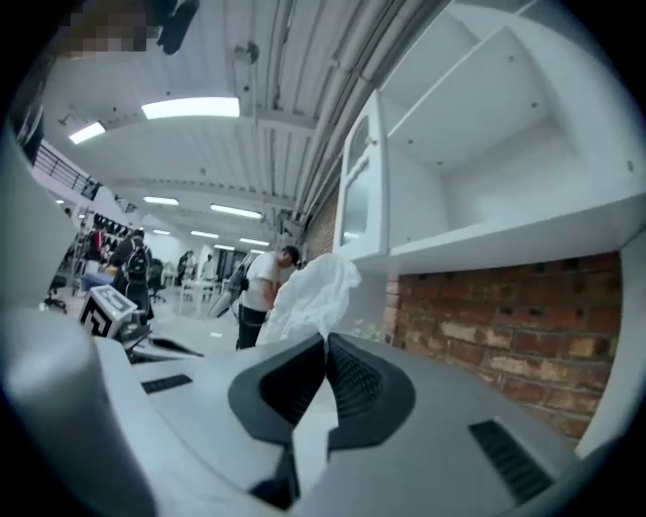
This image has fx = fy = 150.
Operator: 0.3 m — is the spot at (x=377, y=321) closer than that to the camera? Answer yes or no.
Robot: No
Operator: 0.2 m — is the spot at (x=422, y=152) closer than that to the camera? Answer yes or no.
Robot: No
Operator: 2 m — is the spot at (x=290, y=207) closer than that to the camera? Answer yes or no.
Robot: No
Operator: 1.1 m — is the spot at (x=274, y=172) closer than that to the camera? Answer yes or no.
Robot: No
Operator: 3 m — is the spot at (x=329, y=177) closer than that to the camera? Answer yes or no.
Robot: Yes
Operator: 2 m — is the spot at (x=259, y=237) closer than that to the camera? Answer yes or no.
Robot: No
